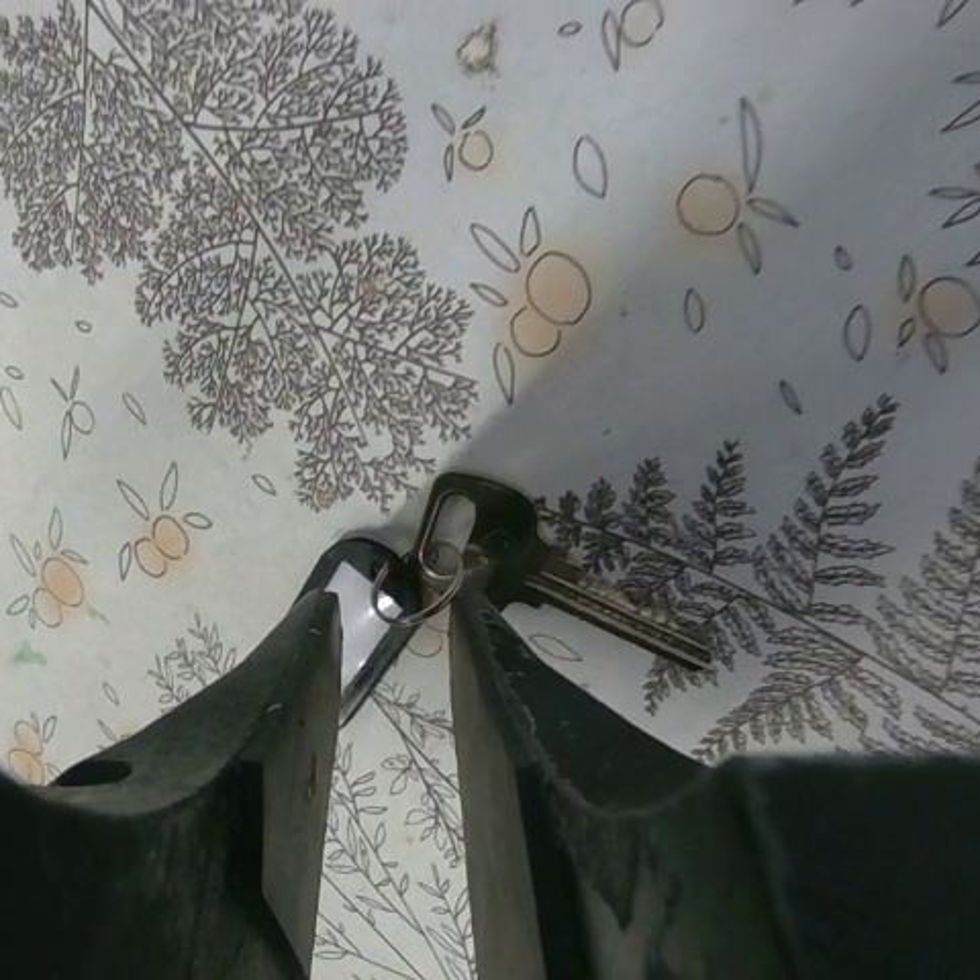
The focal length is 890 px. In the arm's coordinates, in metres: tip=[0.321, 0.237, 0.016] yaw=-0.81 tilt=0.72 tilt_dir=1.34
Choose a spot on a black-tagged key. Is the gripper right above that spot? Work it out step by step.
Black-tagged key: pixel (525, 566)
Going straight down, the gripper lands at: (416, 589)
Offset right in the picture ≈ 0.020 m
Offset up in the picture ≈ 0.008 m
Picture right, in the arm's axes = (cos(yaw), sin(yaw)) = (cos(-0.81), sin(-0.81)) = (0.689, -0.724)
Picture up, in the arm's axes = (-sin(yaw), cos(yaw)) = (0.724, 0.689)
Move = offset right × picture right + offset up × picture up = 0.020 × (0.689, -0.724) + 0.008 × (0.724, 0.689) = (0.020, -0.009) m
New position = tip + move = (0.321, 0.237) + (0.020, -0.009) = (0.341, 0.228) m
Length of the move = √(0.020² + (-0.009)²) = 0.022 m
Lined up (within 0.02 m)? 0.022 ≥ 0.02, so no
